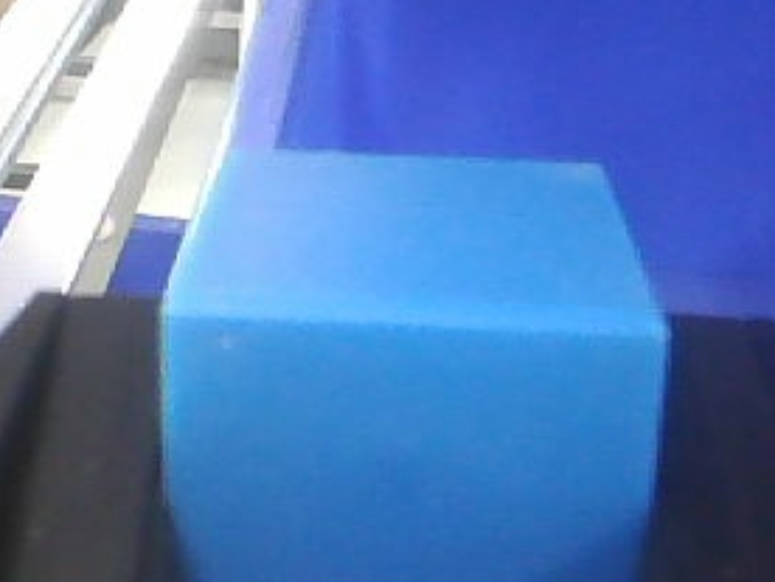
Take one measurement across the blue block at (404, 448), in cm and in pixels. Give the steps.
True span: about 3.4 cm
Opposite edges: (166, 439), (655, 459)
Span in the image = sqrt((655 - 166)^2 + (459 - 439)^2) = 489 px
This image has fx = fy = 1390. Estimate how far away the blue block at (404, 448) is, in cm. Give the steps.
Depth = focal length * true span / span in the image = 1390 * 3.4 / 489 = 9.7 cm
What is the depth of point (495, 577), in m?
0.100
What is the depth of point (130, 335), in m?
0.106
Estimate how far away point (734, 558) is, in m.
0.087
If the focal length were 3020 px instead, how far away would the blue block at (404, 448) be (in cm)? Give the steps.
Depth = focal length * true span / span in the image = 3020 * 3.4 / 489 = 21.0 cm
